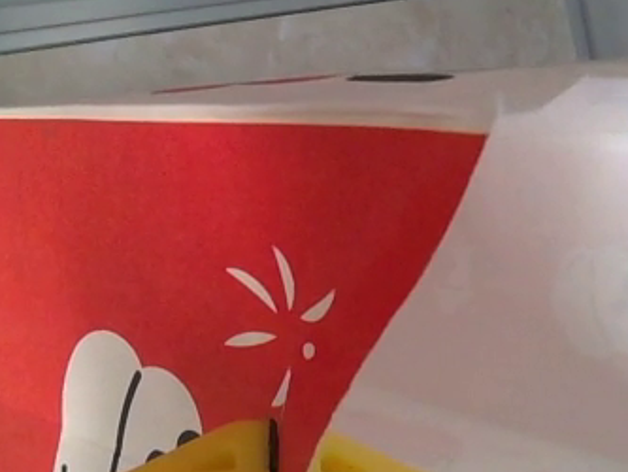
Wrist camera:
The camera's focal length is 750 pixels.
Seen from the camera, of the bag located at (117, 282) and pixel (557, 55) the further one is pixel (557, 55).
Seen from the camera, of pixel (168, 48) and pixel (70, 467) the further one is pixel (168, 48).
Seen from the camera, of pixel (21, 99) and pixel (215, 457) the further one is pixel (21, 99).
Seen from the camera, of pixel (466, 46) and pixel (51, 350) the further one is pixel (466, 46).
